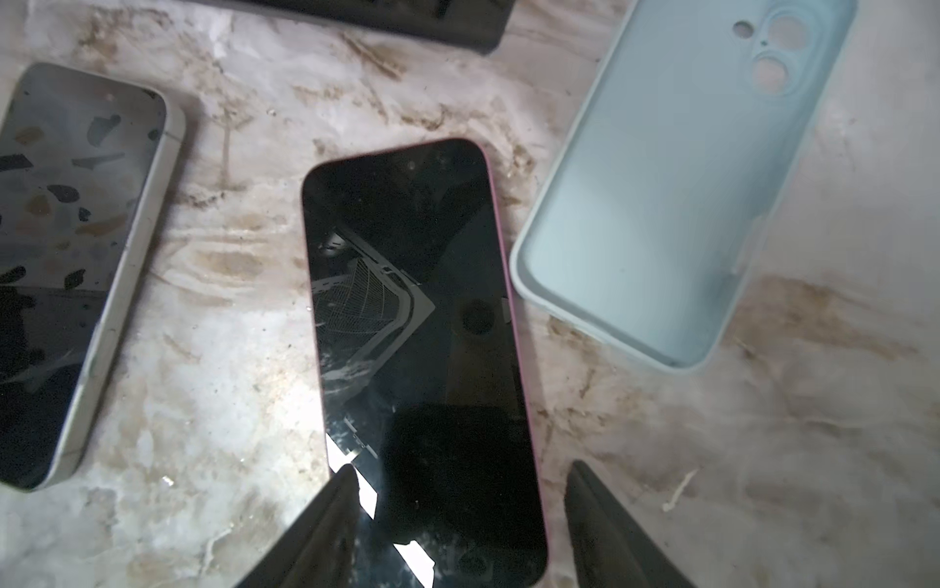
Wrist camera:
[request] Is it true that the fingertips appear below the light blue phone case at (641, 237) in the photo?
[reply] Yes.
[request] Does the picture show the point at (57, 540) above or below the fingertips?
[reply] Below.
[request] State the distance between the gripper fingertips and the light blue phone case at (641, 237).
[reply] 101 mm.
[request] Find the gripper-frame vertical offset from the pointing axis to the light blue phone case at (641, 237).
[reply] Up by 49 mm.
